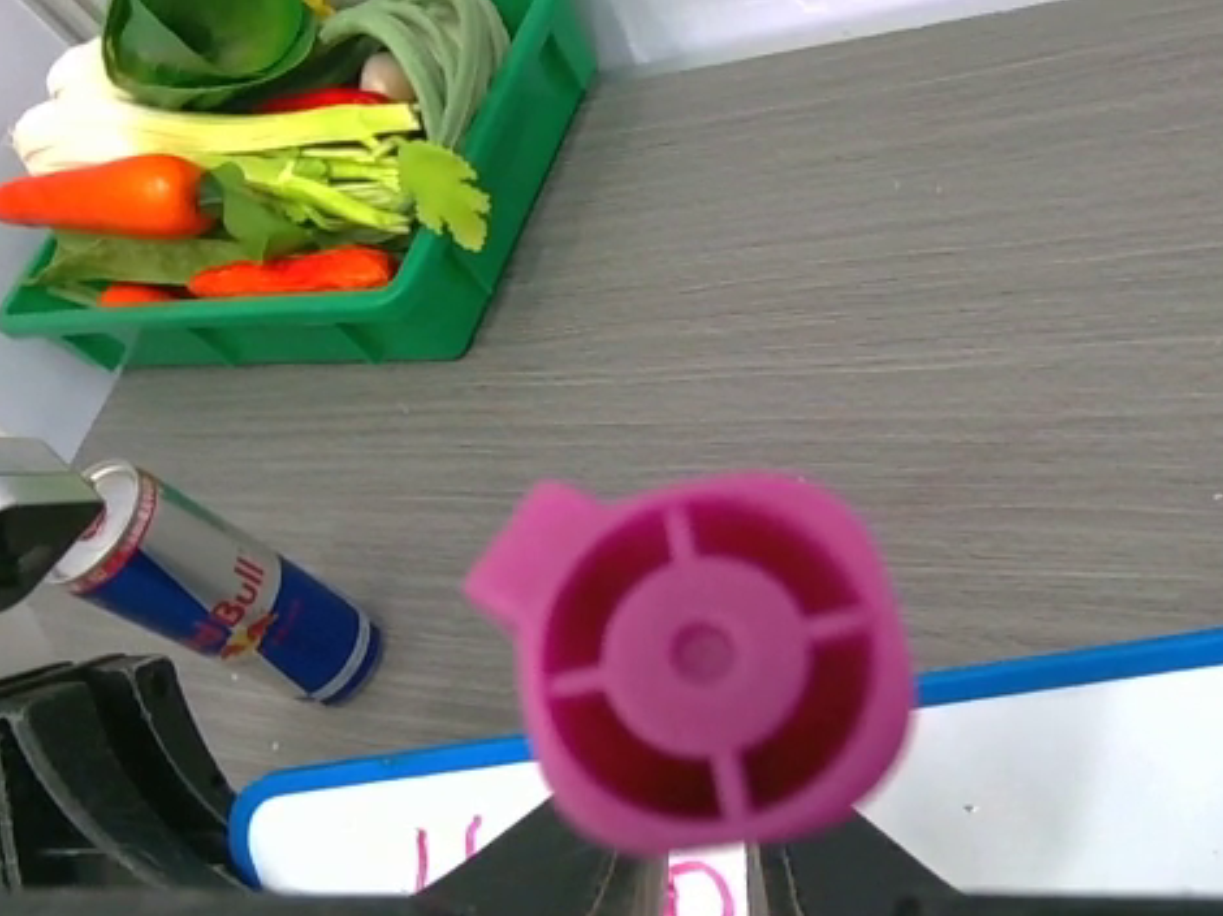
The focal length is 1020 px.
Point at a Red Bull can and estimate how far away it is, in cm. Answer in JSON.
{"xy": [162, 563], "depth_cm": 36.9}
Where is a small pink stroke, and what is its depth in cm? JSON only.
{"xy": [724, 893], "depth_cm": 21.8}
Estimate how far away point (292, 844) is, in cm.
25.3
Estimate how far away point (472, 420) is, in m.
0.506
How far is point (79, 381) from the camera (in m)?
0.702
